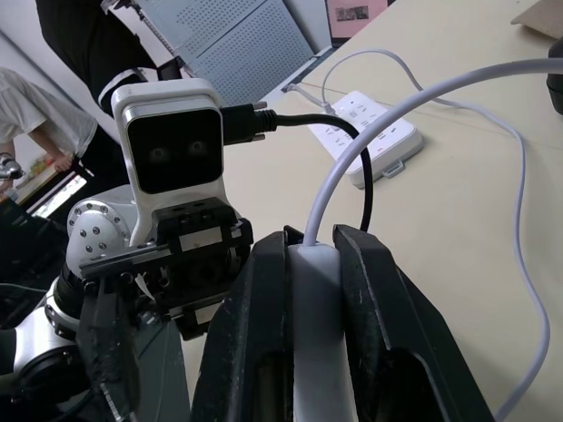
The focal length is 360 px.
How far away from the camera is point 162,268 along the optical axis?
161 millimetres

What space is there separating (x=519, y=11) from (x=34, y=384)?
641 millimetres

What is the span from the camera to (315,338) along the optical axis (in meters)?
0.08

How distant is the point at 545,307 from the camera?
0.23m

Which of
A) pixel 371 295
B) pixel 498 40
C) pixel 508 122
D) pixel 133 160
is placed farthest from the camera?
pixel 498 40

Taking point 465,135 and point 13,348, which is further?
point 465,135

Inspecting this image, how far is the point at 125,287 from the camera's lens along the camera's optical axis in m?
0.16

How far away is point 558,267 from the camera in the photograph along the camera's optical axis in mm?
235

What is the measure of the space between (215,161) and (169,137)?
24 millimetres

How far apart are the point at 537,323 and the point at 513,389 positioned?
0.04m

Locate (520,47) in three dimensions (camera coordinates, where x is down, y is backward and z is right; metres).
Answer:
(-0.185, -0.403, 0.270)

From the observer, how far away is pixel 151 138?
0.474ft

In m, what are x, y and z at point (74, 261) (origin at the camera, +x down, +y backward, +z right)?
(0.036, -0.247, -0.145)

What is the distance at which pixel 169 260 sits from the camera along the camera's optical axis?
6.24 inches

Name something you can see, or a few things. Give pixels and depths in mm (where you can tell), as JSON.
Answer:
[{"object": "person", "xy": [26, 119]}, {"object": "white oblong switch", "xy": [314, 354], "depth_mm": 85}, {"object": "thin white cord", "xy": [372, 130]}]

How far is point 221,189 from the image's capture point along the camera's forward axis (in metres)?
0.18

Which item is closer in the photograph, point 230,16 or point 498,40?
point 498,40
